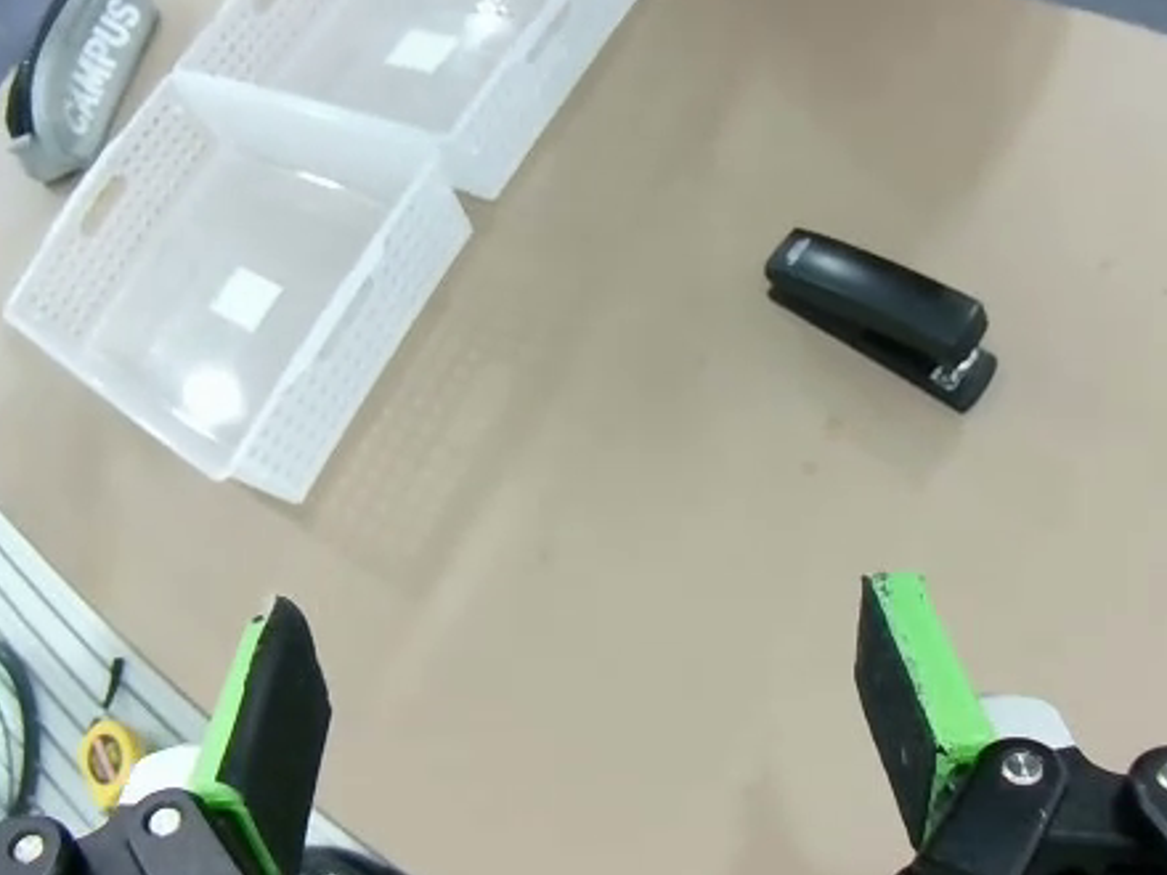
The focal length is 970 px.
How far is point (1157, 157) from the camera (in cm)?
47.7
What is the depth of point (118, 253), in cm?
60.9
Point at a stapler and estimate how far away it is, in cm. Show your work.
Pixel: (881, 322)
Edges: (780, 244), (992, 370)
Apparent size = √((992 - 780)² + (370 - 244)²) = 247 px
Actual size ≈ 11.8 cm
Distance from the camera = focal length · actual size / apparent size = 970 · 11.8 / 247 = 46.3 cm
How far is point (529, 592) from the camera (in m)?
0.456
